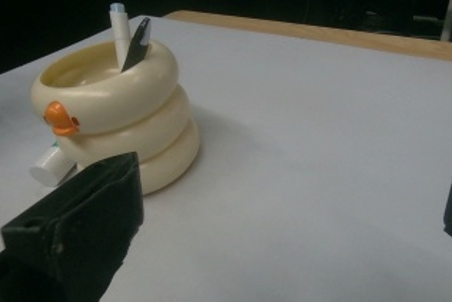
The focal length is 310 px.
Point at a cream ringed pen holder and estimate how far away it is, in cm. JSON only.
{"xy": [115, 113], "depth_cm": 19.5}
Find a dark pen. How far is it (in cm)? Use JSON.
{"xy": [138, 43], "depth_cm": 19.9}
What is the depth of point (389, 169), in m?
0.237
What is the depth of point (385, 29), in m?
1.870
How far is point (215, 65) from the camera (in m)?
0.421
